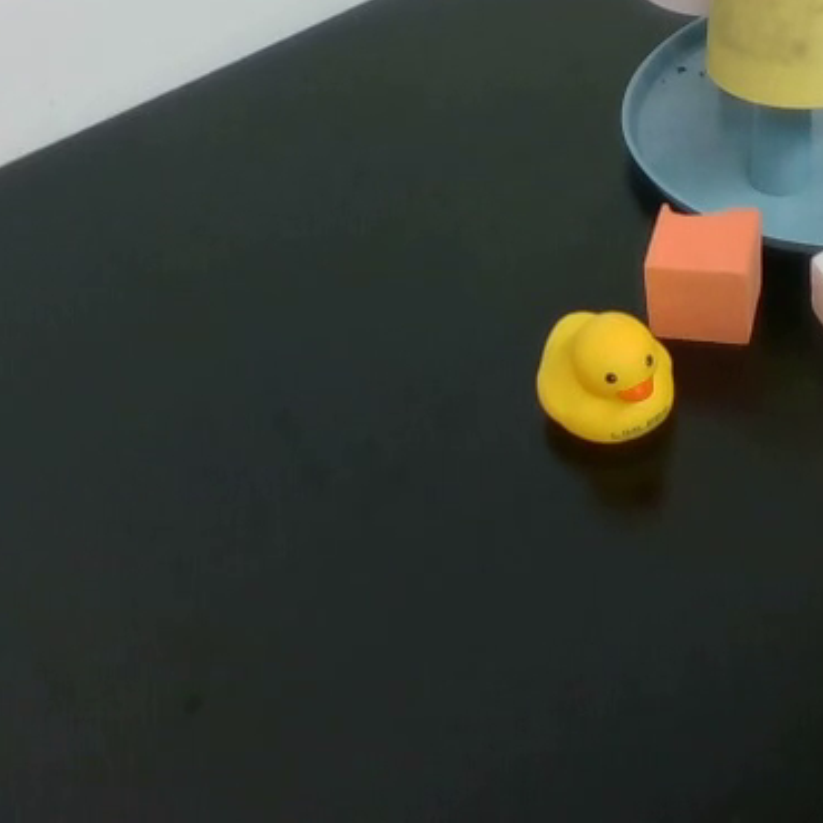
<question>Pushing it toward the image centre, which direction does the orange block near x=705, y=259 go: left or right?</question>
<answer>Left.</answer>
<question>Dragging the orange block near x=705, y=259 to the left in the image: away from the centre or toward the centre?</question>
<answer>Toward the centre.</answer>
